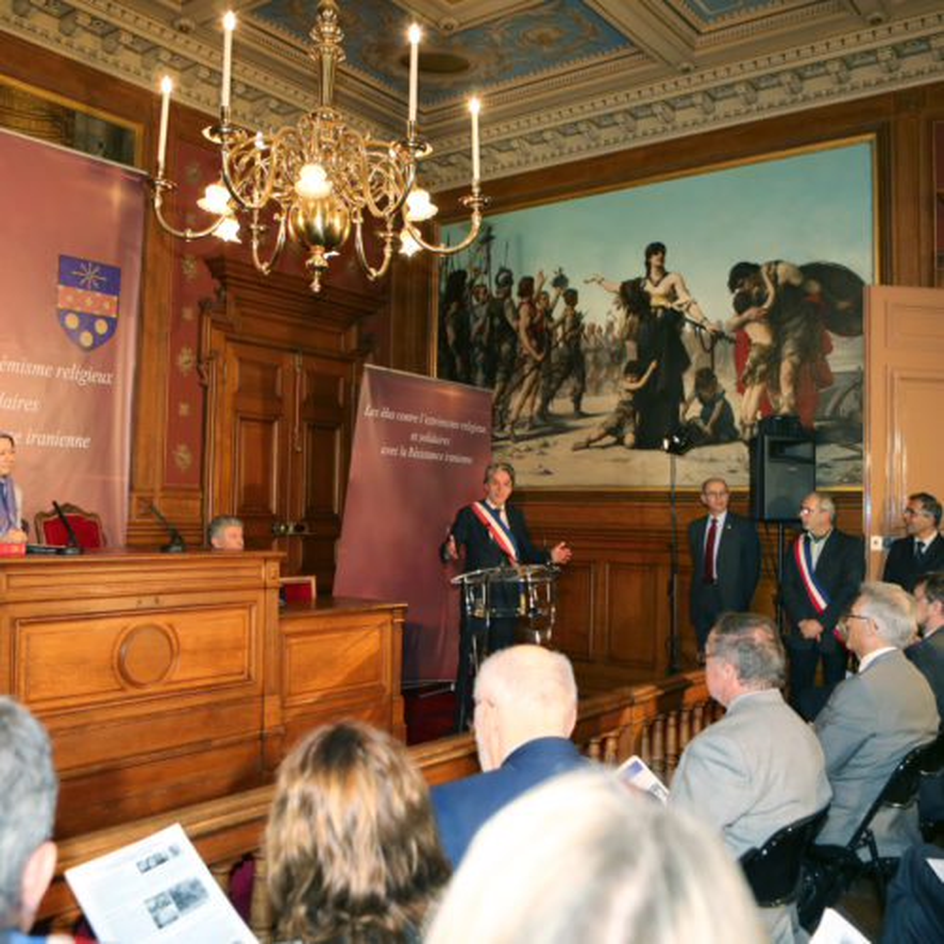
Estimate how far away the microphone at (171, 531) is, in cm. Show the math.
Edges: (152, 503), (167, 552)
True size parallel to the image plane ≈ 24.8 cm
Size in pixels = √((167 - 152)² + (552 - 503)²) = 51 px
Focal length ≈ 930 px
Distance from the camera = focal length × true size / size in pixels = 930 × 24.8 / 51 = 452.2 cm
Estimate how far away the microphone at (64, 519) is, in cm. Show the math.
Edges: (53, 500), (79, 552)
True size parallel to the image plane ≈ 25.3 cm
Size in pixels = √((79 - 53)² + (552 - 500)²) = 58 px
Distance from the camera = focal length × true size / size in pixels = 930 × 25.3 / 58 = 405.7 cm
